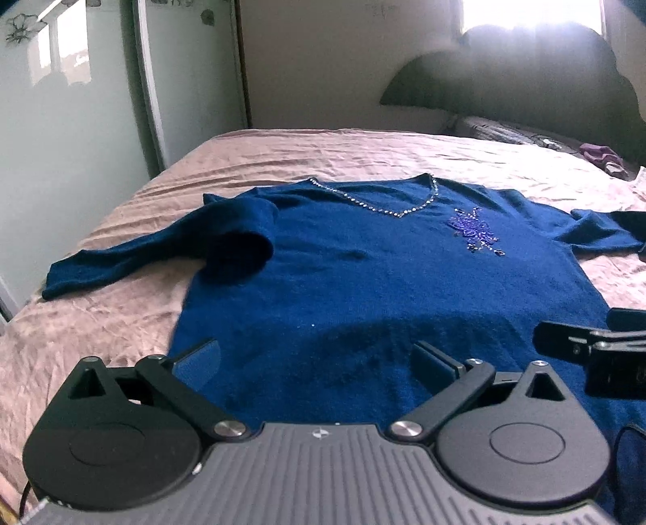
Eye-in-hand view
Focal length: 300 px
pixel of the pink bedspread ... (101, 323)
pixel of the dark blue sweater ... (363, 283)
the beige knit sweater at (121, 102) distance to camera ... not in frame
